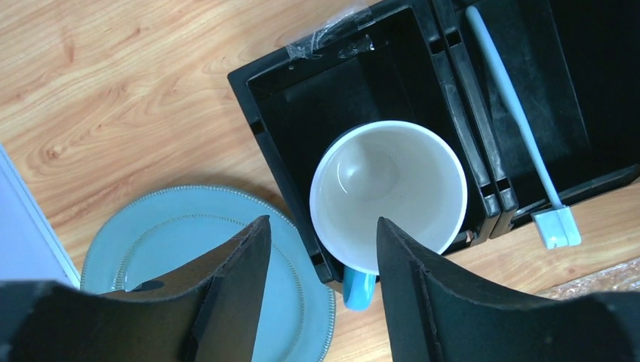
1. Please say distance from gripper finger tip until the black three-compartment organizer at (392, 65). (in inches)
6.3 in.
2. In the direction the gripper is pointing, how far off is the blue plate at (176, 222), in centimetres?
6.7 cm.
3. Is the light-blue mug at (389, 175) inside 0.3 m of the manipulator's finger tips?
Yes.
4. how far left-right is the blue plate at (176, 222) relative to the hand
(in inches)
Left 4.9 in.
